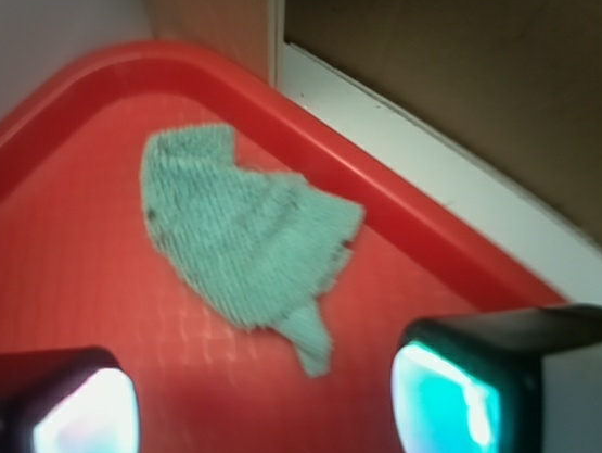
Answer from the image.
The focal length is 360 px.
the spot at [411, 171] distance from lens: 17 cm
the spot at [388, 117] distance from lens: 17 cm
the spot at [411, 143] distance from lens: 17 cm
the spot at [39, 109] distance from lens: 14 cm
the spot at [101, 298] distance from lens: 13 cm
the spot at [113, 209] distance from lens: 14 cm
